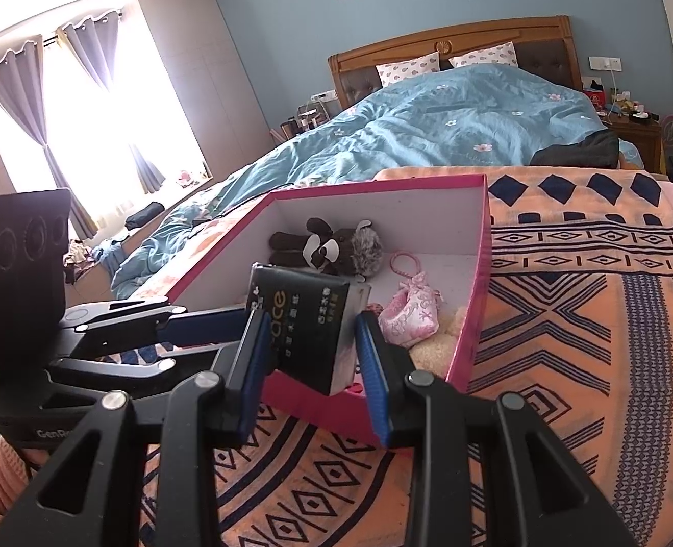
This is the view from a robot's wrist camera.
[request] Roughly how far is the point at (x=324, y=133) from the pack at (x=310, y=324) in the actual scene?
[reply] 152.8 centimeters
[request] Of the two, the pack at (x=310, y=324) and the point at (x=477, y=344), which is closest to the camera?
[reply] the pack at (x=310, y=324)
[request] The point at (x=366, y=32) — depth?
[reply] 176.5 centimeters
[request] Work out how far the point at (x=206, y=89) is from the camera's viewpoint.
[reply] 219.1 centimeters
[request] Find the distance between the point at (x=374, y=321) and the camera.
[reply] 11.2 centimeters
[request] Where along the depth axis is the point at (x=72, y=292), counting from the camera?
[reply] 155.0 centimeters
